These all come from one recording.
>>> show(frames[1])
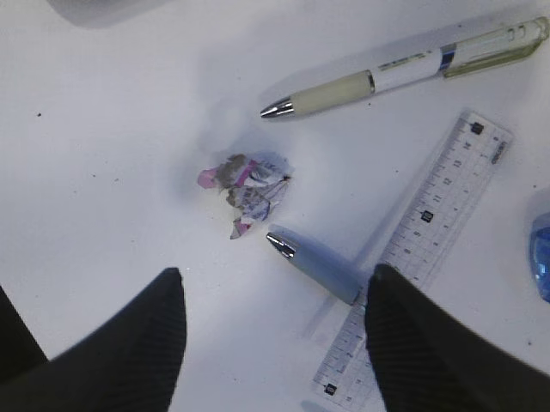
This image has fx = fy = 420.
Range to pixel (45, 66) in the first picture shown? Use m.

0.215 m

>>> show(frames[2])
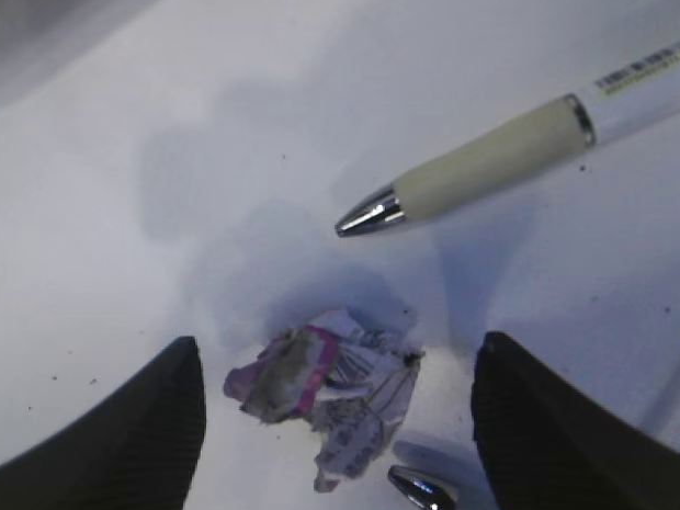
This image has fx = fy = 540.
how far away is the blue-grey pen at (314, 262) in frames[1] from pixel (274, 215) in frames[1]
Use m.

0.032 m

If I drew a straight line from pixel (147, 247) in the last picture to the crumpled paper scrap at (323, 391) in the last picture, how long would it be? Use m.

0.061 m

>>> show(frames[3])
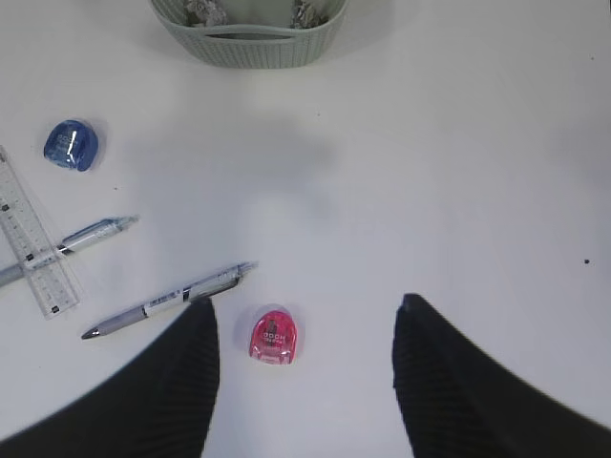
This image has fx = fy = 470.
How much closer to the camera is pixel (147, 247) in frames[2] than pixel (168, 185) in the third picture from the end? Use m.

0.082 m

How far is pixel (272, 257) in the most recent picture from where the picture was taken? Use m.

0.403 m

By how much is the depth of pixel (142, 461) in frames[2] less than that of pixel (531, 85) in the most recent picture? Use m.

0.341 m

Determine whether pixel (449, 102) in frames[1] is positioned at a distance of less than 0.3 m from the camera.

yes

